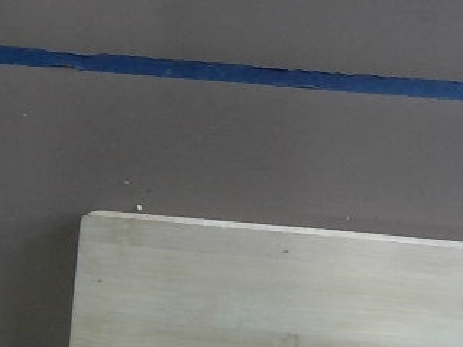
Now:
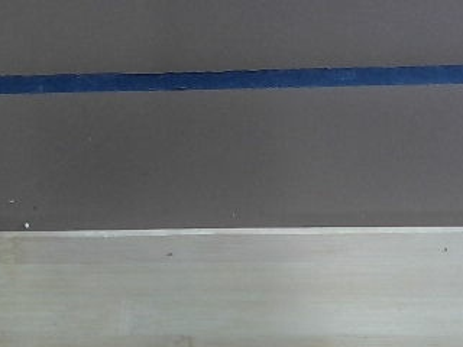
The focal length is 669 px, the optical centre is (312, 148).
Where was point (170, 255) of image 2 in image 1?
[284, 252]
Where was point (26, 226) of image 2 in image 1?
[139, 208]
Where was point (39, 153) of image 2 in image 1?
[159, 137]
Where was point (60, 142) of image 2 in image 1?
[181, 127]
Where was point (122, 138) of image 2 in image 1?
[244, 129]
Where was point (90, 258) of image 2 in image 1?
[204, 246]
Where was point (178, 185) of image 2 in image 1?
[296, 183]
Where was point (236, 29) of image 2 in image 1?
[370, 33]
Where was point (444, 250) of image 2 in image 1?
out of view
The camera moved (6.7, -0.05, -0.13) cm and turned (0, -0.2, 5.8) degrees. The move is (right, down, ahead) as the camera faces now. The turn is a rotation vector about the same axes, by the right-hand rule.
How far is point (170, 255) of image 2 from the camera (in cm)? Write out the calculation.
Same point in image 1: (284, 252)
Lens distortion: small
Corrected for the turn = (284, 252) rotated by (0, 0.2, -5.8) degrees = (297, 254)
Disparity in x = 297 − 170 = 127 px
Pixels from centre = 297 − 312 = -15 px
Depth = (focal length × move right − pixels from centre × move ahead) / disparity = (669 × 6.7 − (-15) × (-0.13)) / 127 = (4482.3 − 1.95) / 127 = 4480.35 / 127 = 35.3 cm
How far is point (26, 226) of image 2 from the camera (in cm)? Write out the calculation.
Same point in image 1: (139, 208)
Lens distortion: small
Corrected for the turn = (139, 208) rotated by (0, 0.2, -5.8) degrees = (148, 225)
Disparity in x = 148 − 26 = 122 px
Pixels from centre = 148 − 312 = -164 px
Depth = (focal length × move right − pixels from centre × move ahead) / disparity = (669 × 6.7 − (-164) × (-0.13)) / 122 = (4482.3 − 21.32) / 122 = 4460.98 / 122 = 36.6 cm
